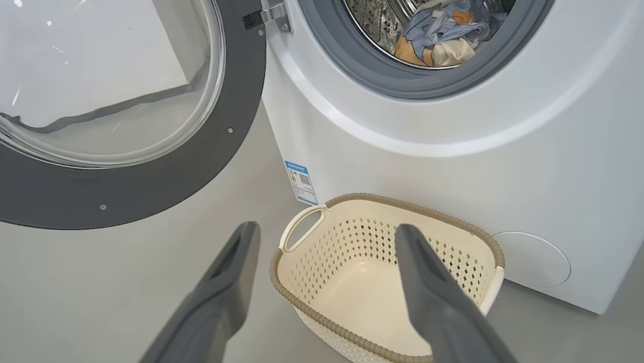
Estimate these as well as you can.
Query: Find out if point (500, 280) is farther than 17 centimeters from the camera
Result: yes
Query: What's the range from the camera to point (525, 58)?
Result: 32.9 centimeters or so.
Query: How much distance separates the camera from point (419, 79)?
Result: Depth: 42.3 centimeters.
